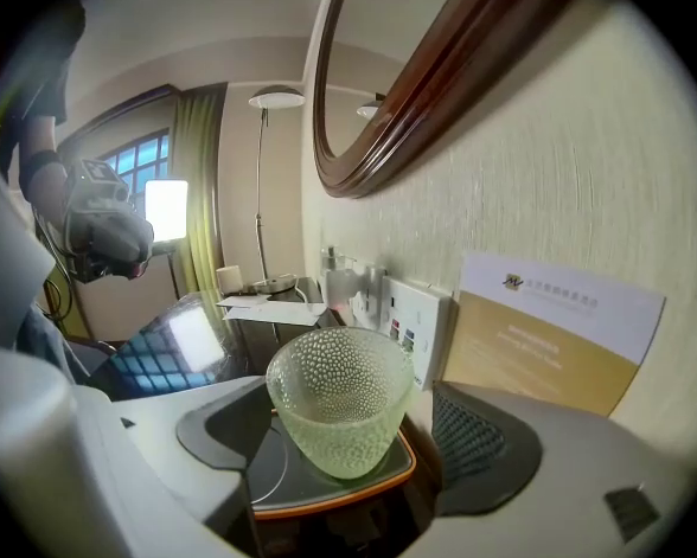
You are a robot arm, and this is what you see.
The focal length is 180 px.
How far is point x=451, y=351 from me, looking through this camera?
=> 0.111 meters
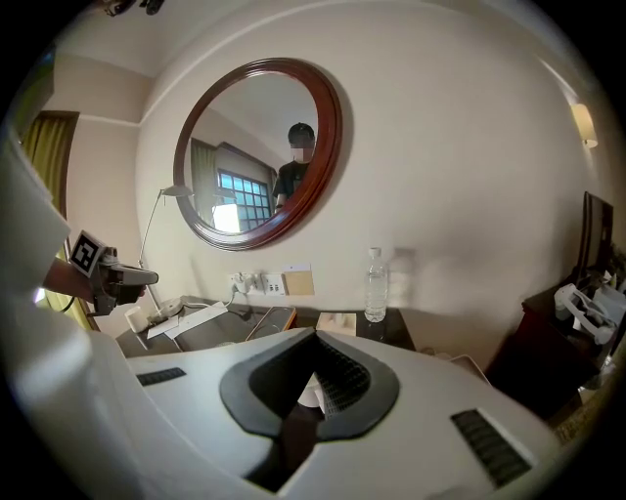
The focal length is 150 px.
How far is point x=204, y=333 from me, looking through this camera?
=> 0.409 meters
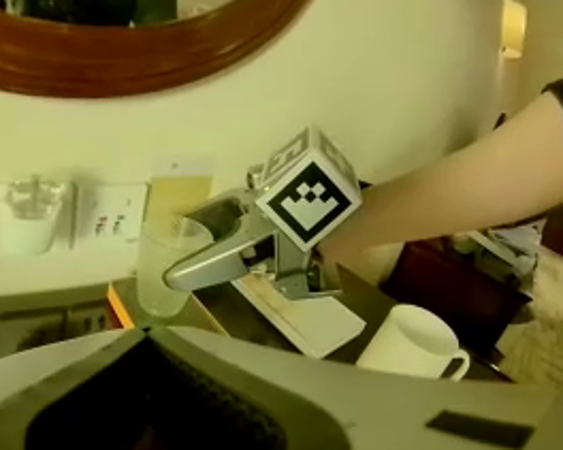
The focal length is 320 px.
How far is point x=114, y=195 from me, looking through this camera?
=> 0.339 meters
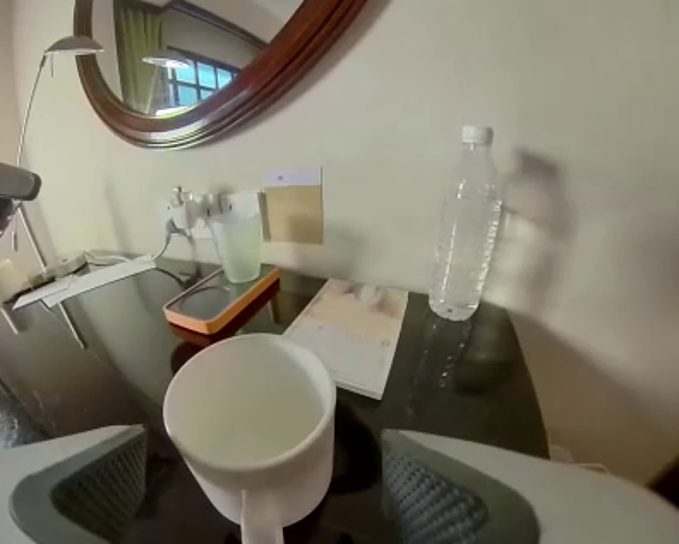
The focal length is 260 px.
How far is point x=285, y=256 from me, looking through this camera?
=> 0.455 meters
